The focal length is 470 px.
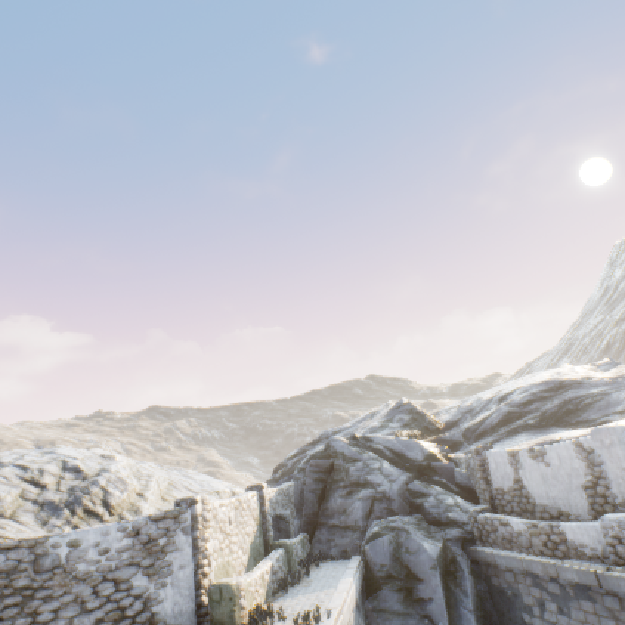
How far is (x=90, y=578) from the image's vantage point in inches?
448

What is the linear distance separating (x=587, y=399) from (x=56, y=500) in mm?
26522

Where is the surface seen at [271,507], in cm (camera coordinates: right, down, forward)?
(-168, 796, 1972)

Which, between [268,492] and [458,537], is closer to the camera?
[458,537]

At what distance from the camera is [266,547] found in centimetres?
1783

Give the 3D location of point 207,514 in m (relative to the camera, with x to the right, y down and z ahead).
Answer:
(-2.82, 5.47, 13.07)

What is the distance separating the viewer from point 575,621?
12.9 meters

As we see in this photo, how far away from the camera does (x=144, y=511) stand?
18.9 meters

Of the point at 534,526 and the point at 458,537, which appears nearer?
the point at 534,526

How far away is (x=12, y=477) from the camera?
19.2 metres

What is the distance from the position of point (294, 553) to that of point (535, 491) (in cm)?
904

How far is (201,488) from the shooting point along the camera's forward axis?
2585 cm

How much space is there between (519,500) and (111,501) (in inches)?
594

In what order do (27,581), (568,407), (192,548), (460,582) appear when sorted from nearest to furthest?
(27,581) → (192,548) → (460,582) → (568,407)

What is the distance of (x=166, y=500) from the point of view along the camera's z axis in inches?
903

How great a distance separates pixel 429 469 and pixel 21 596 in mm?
15309

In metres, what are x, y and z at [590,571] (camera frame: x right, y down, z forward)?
(6.96, 6.49, 12.25)

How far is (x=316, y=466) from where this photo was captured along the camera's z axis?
73.1 feet

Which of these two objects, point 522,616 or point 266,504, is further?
point 266,504

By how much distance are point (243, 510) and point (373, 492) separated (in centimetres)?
569

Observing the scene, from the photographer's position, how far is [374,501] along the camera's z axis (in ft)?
63.6

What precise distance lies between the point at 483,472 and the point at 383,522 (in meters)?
4.23

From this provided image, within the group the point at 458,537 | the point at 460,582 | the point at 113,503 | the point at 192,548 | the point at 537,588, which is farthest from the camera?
the point at 113,503
